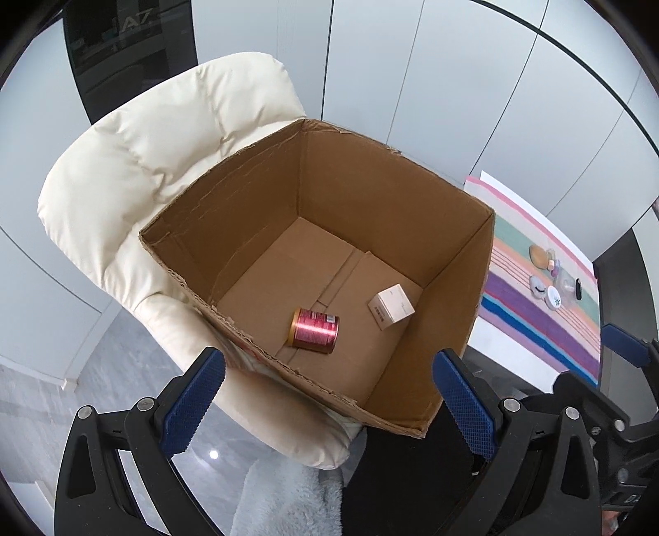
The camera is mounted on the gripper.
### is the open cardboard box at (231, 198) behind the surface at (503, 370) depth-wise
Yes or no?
no

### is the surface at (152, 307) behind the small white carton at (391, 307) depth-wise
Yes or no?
no

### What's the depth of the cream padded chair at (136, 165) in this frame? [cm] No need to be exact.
27 cm

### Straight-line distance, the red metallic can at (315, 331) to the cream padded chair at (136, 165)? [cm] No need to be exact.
37 cm

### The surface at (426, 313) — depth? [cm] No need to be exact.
34 cm

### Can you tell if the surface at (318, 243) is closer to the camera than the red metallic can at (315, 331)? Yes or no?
no

